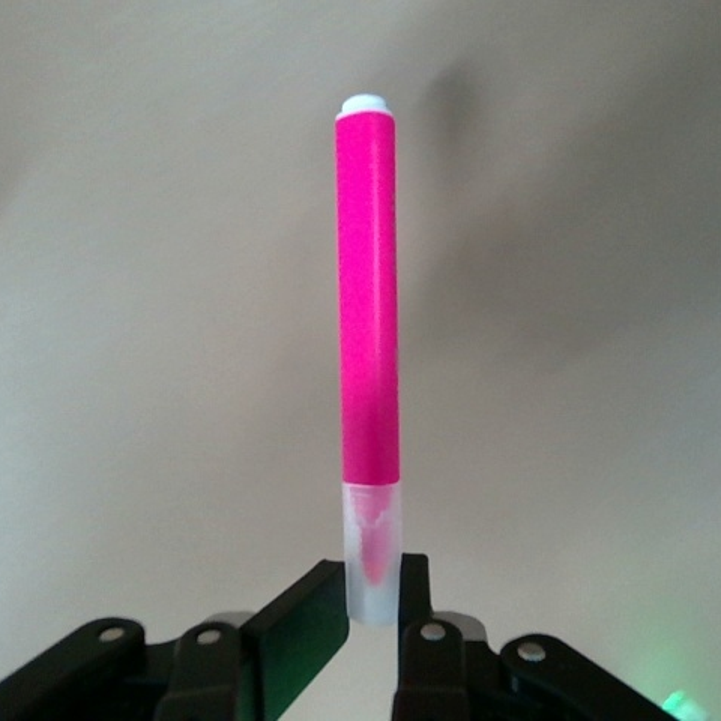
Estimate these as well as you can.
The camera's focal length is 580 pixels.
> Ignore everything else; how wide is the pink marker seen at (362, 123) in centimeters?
about 1.3 centimetres
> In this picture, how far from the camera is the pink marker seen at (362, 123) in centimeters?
about 13.2 centimetres
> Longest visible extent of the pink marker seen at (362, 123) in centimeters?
about 12.8 centimetres
